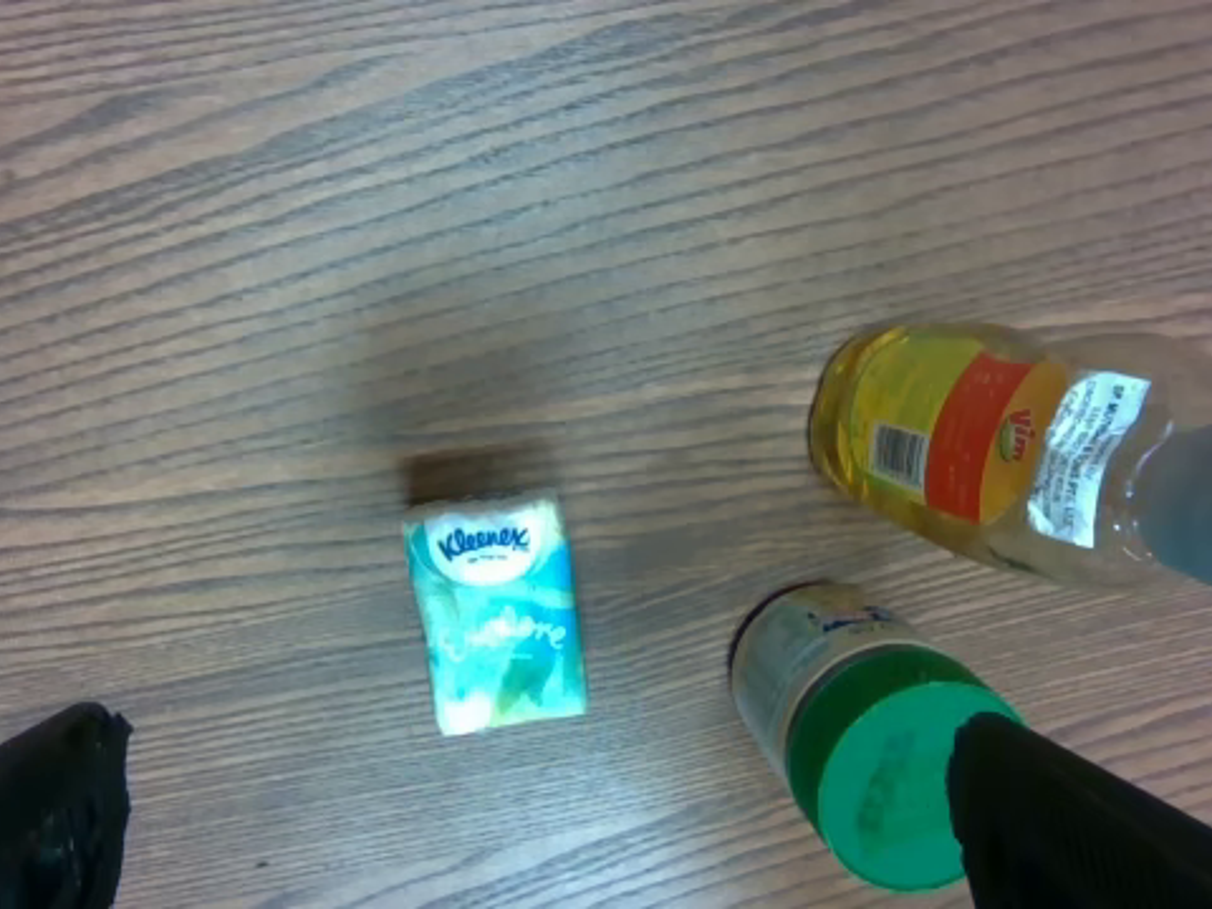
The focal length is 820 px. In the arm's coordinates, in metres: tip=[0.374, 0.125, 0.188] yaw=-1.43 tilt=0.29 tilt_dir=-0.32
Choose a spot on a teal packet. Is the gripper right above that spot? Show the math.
Teal packet: at (491, 554)
Going straight down, the gripper lands at: (489, 457)
Offset right in the picture: about -0.001 m
Offset up in the picture: about -0.027 m
Picture right, in the arm's axes = (cos(yaw), sin(yaw)) = (cos(-1.43), sin(-1.43)) = (0.140, -0.990)
Picture up, in the arm's axes = (-sin(yaw), cos(yaw)) = (0.990, 0.140)
Move = offset right * picture right + offset up * picture up = -0.001 * (0.140, -0.990) + (-0.027) * (0.990, 0.140) = (-0.027, -0.003) m
Target = tip + move = (0.374, 0.125) + (-0.027, -0.003) = (0.347, 0.122) m
Length of the move = sqrt((-0.027)^2 + (-0.003)^2) = 0.027 m
Lined up (within 0.02 m)? 0.027 >= 0.02, so no
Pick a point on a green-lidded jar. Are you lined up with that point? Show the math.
Green-lidded jar: at (854, 698)
Going straight down, the gripper lands at: (489, 457)
Offset right in the picture: about 0.098 m
Offset up in the picture: about -0.056 m
Picture right, in the arm's axes = (cos(yaw), sin(yaw)) = (cos(-1.43), sin(-1.43)) = (0.140, -0.990)
Picture up, in the arm's axes = (-sin(yaw), cos(yaw)) = (0.990, 0.140)
Move = offset right * picture right + offset up * picture up = 0.098 * (0.140, -0.990) + (-0.056) * (0.990, 0.140) = (-0.042, -0.105) m
Target = tip + move = (0.374, 0.125) + (-0.042, -0.105) = (0.332, 0.020) m
Length of the move = sqrt((-0.042)^2 + (-0.105)^2) = 0.113 m
Lined up (within 0.02 m)? 0.113 >= 0.02, so no
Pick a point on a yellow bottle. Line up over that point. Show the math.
Yellow bottle: at (1079, 458)
Going straight down, the gripper lands at: (489, 457)
Offset right in the picture: about 0.117 m
Offset up in the picture: about 0.021 m
Picture right, in the arm's axes = (cos(yaw), sin(yaw)) = (cos(-1.43), sin(-1.43)) = (0.140, -0.990)
Picture up, in the arm's axes = (-sin(yaw), cos(yaw)) = (0.990, 0.140)
Move = offset right * picture right + offset up * picture up = 0.117 * (0.140, -0.990) + 0.021 * (0.990, 0.140) = (0.037, -0.113) m
Target = tip + move = (0.374, 0.125) + (0.037, -0.113) = (0.411, 0.012) m
Length of the move = sqrt(0.037^2 + (-0.113)^2) = 0.119 m
Already lined up (within 0.02 m)? 0.119 >= 0.02, so no
